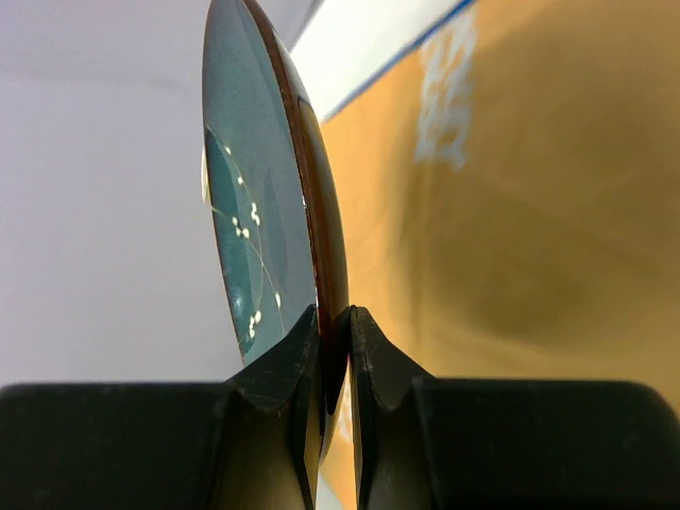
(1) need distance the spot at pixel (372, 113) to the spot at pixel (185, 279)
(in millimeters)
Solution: 561 mm.
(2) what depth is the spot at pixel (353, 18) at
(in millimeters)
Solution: 407 mm.
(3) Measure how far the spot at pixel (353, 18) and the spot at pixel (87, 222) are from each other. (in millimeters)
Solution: 586 mm.
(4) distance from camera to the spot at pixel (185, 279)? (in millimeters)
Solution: 796 mm.
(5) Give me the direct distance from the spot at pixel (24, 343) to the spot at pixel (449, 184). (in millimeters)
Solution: 757 mm.
